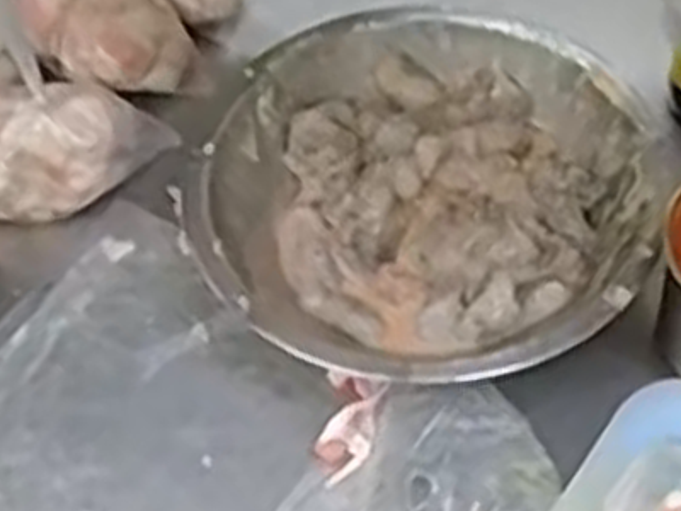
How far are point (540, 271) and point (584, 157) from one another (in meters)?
0.09

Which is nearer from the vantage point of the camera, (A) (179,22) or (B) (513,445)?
(B) (513,445)

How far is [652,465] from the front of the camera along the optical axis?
596mm

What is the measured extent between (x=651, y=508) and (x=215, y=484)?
222mm

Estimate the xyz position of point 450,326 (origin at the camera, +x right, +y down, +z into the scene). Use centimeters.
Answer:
(5.8, 3.7, 68.7)

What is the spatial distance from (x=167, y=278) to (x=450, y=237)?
160mm

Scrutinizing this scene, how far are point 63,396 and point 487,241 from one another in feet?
0.79

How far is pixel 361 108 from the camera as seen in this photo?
0.78 m

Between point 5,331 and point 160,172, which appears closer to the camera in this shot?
point 5,331

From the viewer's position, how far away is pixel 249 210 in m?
0.75

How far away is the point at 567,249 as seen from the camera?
70.3cm

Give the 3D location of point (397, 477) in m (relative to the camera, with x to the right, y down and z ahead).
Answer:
(0.028, 0.109, 0.639)

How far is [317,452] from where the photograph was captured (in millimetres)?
665

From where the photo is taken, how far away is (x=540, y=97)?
0.77m

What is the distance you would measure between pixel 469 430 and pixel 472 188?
0.15m

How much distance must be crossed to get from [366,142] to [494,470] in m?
0.21

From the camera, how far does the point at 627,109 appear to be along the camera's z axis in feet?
2.36

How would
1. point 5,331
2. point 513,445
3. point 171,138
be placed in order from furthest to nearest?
1. point 171,138
2. point 5,331
3. point 513,445

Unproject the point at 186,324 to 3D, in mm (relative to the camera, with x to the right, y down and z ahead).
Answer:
(-84, 38, 727)

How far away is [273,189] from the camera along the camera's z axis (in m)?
0.76

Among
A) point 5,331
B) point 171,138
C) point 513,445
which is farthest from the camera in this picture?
point 171,138

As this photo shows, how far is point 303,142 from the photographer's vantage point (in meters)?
0.75
